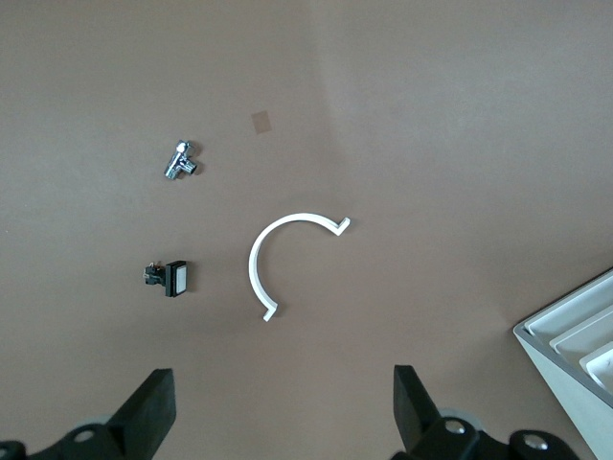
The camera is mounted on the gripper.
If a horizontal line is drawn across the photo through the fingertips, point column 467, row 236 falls above it.
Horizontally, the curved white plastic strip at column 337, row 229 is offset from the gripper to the right.
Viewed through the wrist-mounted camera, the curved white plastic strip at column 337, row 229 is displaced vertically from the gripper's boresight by 3.6 cm up.
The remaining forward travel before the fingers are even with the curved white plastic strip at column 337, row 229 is 37.8 cm.
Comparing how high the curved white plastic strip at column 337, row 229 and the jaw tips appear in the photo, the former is higher.
